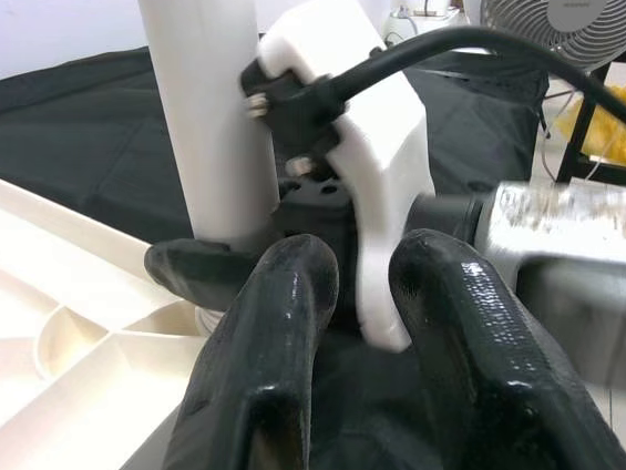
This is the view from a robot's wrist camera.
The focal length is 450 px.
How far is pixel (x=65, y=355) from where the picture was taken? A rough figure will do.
Roughly 20 centimeters.
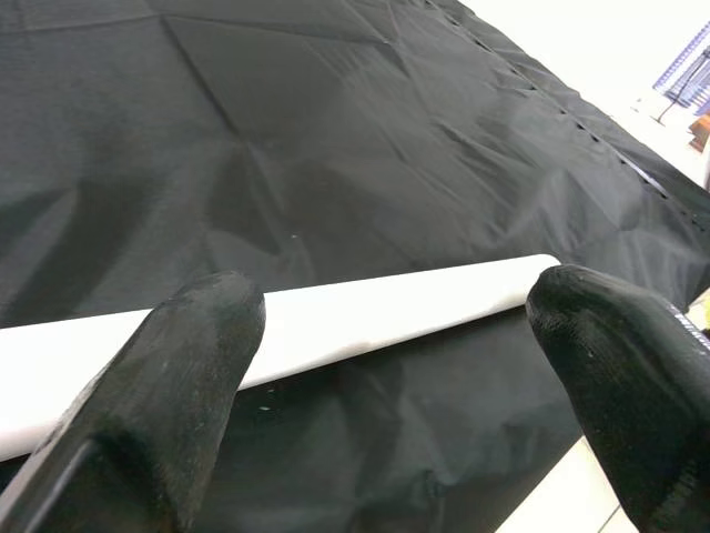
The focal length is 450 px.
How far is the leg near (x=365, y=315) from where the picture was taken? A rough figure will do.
Roughly 17 centimeters.
